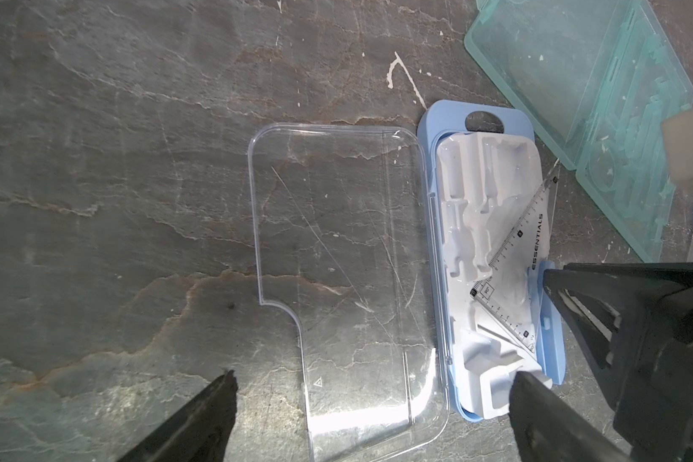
Looking at the image, is the ruler situated on the gripper's left or right?
right
What depth would a depth sensor at the camera report for the ruler? No need to be exact.
0.19 meters
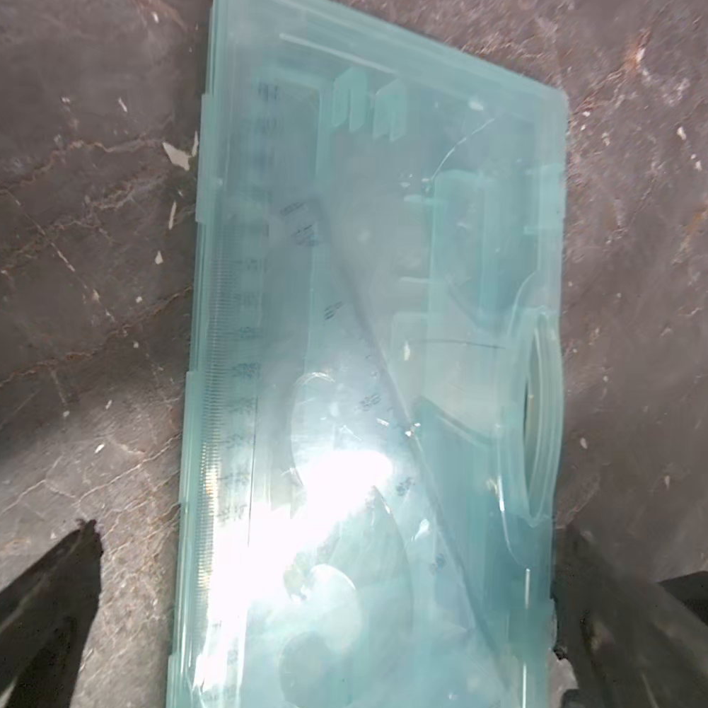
Looking at the image, is the teal translucent board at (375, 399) situated on the gripper's left or right?
right
What depth would a depth sensor at the camera report for the teal translucent board? No need to be exact.
0.18 meters
